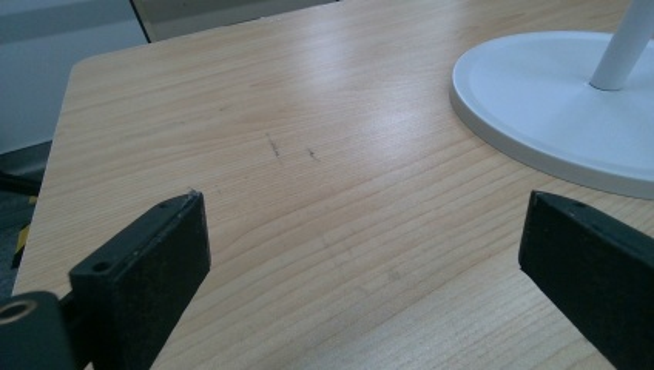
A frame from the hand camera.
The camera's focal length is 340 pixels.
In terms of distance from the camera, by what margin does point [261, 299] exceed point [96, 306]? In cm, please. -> Roughly 10 cm.
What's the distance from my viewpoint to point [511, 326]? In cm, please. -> Roughly 14 cm.
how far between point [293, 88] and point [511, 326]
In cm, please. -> Roughly 24 cm.
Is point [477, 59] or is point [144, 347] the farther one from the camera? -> Point [477, 59].
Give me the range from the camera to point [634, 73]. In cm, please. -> Roughly 25 cm.
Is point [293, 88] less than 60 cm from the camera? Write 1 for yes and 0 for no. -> 1
